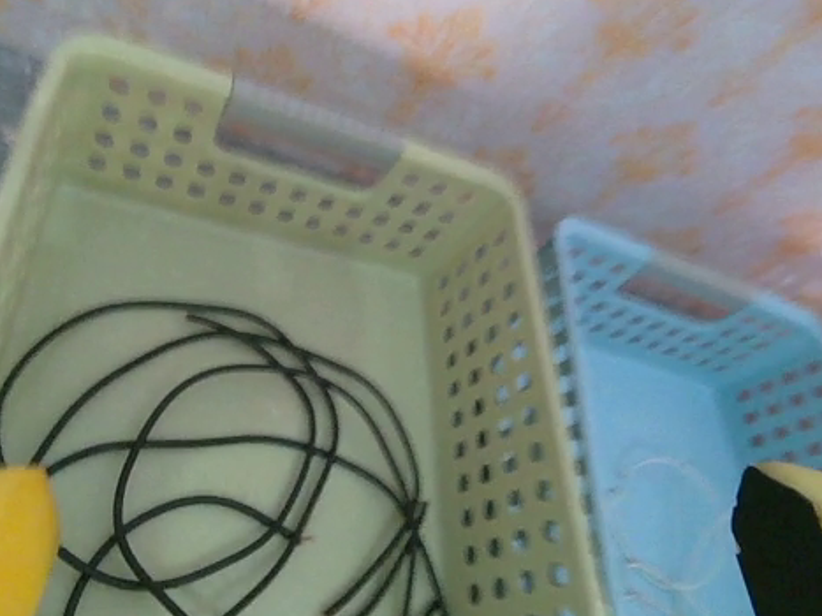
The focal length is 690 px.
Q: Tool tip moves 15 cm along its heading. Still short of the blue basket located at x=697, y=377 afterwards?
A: yes
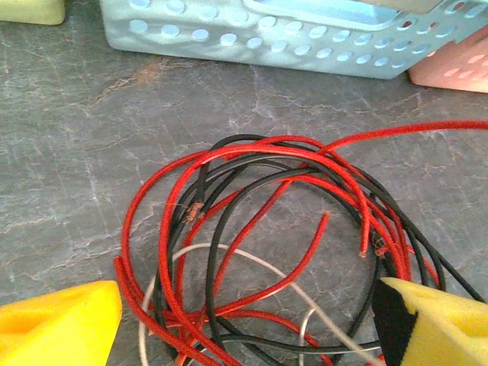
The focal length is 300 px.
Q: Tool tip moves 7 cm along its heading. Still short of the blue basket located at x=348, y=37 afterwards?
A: yes
